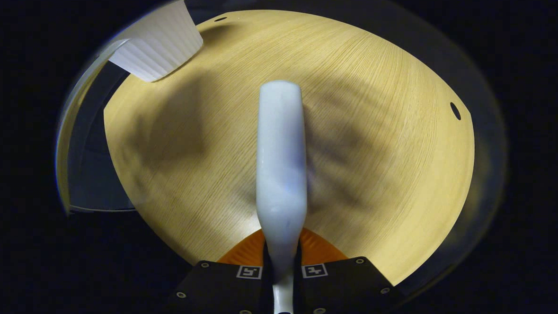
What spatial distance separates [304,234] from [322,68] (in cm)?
21.2

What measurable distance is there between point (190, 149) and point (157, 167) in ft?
0.231

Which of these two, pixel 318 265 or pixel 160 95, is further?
pixel 160 95

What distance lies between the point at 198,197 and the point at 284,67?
0.698ft

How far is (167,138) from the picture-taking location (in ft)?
0.549

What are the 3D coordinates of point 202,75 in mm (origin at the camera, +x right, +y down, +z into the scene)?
(-114, -139, 175)

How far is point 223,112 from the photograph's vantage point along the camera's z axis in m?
0.164

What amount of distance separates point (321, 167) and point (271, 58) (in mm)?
175

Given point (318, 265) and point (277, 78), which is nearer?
point (318, 265)

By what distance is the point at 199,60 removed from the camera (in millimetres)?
181

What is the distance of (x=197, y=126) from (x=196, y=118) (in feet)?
0.046

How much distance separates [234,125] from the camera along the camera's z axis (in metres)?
0.160

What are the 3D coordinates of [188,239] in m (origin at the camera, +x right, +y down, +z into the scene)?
(-0.124, 0.128, 0.152)

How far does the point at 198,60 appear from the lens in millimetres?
182

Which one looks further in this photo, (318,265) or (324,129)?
(324,129)

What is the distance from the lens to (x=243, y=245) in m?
0.091

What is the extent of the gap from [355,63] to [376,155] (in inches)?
5.98

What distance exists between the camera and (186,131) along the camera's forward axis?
0.542 ft

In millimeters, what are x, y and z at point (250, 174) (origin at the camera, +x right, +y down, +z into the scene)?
(-29, 21, 154)

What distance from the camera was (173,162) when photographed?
163mm

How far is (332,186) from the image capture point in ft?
0.475
